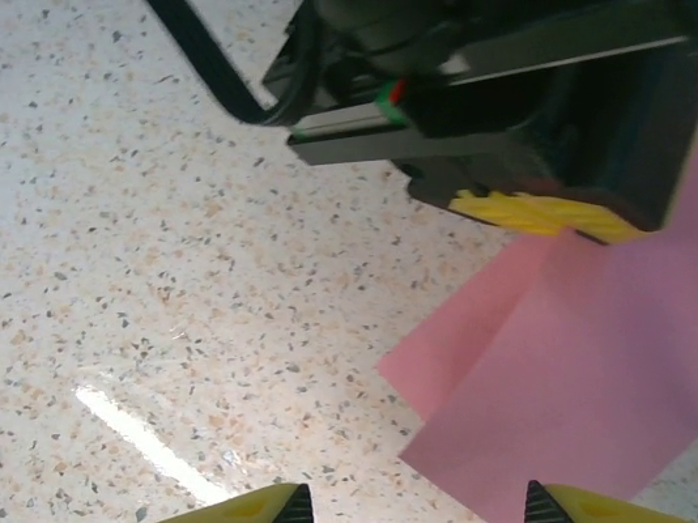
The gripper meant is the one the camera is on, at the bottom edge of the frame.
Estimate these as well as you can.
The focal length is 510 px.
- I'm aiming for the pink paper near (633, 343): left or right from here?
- I'm going with right.
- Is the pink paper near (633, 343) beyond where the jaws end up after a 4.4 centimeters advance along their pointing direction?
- yep
